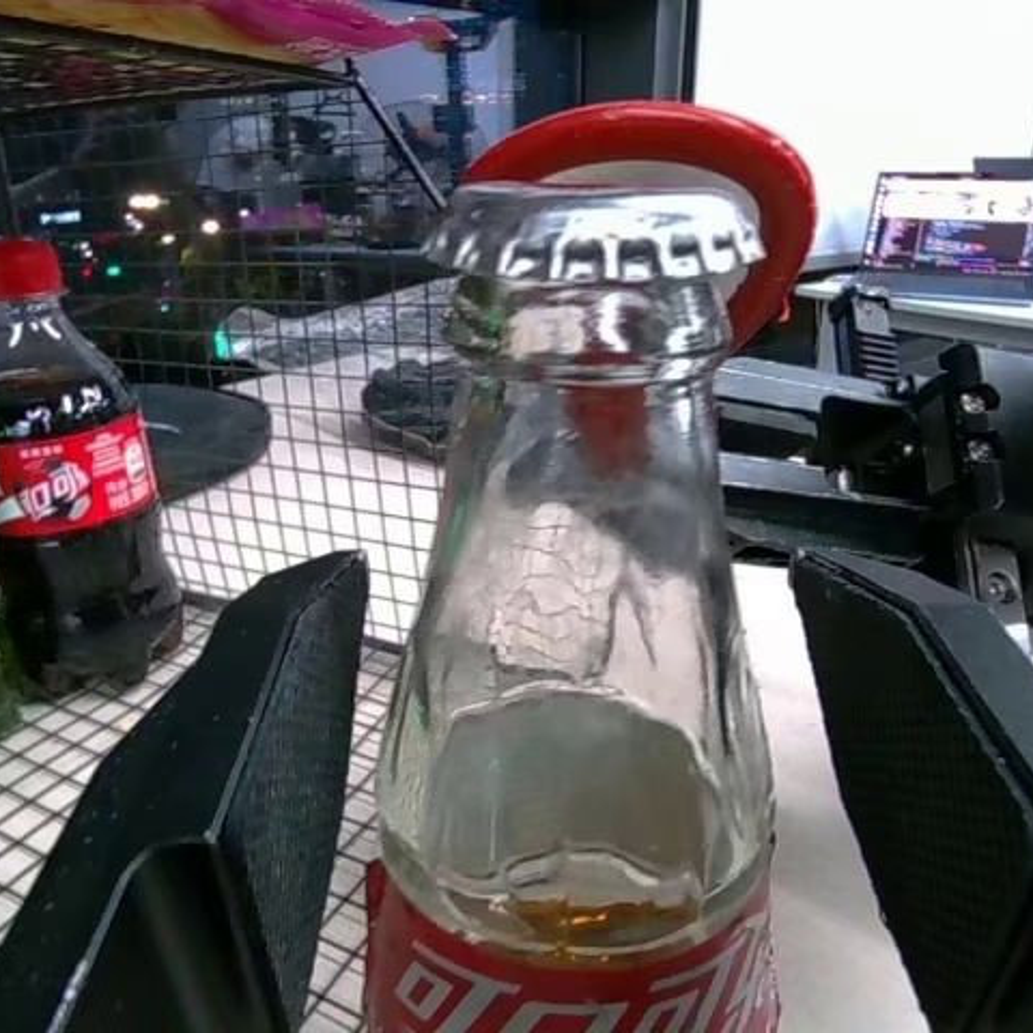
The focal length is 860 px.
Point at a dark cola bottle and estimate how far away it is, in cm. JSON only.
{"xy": [44, 407], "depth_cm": 27.1}
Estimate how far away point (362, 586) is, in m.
0.10
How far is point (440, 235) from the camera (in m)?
0.08
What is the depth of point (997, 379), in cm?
16.2
